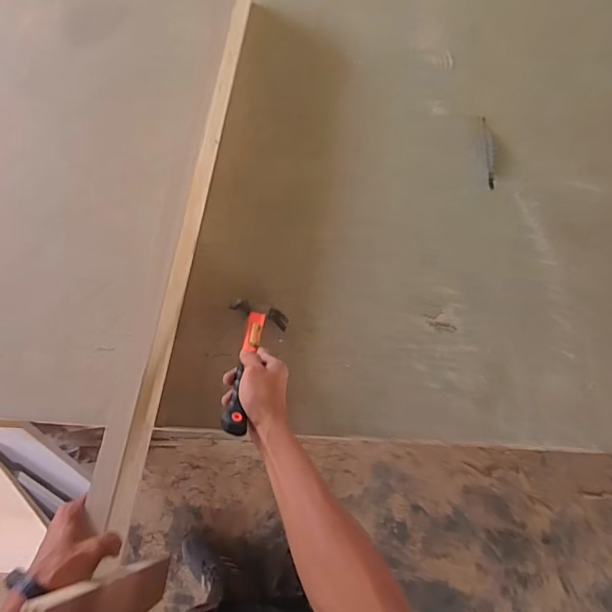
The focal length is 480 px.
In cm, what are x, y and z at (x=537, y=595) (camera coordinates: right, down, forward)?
(66.0, 83.7, 137.4)

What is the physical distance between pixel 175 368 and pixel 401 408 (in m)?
0.341

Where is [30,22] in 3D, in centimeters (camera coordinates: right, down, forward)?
(-54.5, -55.2, 94.3)

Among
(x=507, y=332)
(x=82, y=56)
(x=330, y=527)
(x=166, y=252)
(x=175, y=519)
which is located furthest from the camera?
(x=175, y=519)

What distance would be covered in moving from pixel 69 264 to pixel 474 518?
4.352ft

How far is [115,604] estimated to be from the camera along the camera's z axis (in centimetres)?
51.0

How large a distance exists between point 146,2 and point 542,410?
1.001m

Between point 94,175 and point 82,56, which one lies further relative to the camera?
point 82,56

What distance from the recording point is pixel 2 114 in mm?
860

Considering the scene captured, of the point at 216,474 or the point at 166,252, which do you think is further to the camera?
the point at 216,474

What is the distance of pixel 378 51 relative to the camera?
0.988 m

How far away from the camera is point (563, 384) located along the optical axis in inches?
29.77

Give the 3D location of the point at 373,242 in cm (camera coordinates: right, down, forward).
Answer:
(11.2, -10.5, 86.3)

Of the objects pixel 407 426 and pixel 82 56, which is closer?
pixel 407 426

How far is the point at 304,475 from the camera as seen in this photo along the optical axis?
0.494 metres

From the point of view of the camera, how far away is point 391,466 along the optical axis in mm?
1443

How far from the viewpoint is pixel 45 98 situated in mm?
882

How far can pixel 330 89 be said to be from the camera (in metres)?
0.937

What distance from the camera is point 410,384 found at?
73.1cm

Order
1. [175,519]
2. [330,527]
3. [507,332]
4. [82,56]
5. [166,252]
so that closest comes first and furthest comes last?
[330,527] → [166,252] → [507,332] → [82,56] → [175,519]

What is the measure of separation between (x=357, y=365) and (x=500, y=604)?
108.7 centimetres

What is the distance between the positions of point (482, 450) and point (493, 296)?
2.651 ft

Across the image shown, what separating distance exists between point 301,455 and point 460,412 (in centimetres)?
30.6
